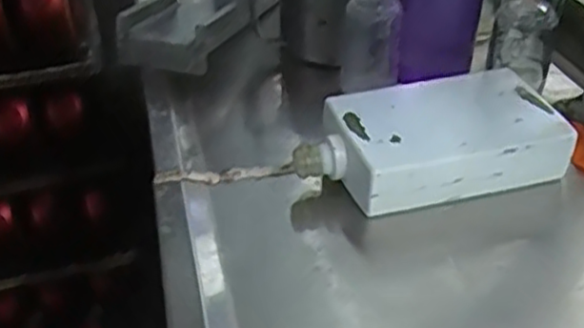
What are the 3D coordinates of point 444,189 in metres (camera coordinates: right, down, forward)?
(0.118, 0.020, 0.556)

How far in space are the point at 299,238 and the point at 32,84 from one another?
1.703ft

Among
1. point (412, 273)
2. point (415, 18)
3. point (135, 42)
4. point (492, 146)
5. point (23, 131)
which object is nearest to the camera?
point (492, 146)

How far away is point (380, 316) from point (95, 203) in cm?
61.3

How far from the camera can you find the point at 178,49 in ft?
2.339

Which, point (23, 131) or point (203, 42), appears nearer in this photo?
point (203, 42)

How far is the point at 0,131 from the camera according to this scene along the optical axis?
0.967m

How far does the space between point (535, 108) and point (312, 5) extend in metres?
0.252

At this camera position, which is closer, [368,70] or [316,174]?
[316,174]

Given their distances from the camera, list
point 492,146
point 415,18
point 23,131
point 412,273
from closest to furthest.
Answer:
1. point 492,146
2. point 412,273
3. point 415,18
4. point 23,131

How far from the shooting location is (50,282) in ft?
3.576

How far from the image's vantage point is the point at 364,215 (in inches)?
21.84

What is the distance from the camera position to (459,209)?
1.899 feet

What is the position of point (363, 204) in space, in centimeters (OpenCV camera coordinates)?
(5.5, 3.1, 54.8)

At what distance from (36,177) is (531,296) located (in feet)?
2.378

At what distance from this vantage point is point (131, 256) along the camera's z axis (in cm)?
110.2

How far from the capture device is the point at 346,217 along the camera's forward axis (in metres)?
0.562

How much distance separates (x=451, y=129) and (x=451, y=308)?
175 mm

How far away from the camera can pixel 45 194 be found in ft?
3.469

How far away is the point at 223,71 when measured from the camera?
2.434ft

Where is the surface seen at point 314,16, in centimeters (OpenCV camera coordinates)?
(2.3, -15.0, 72.9)
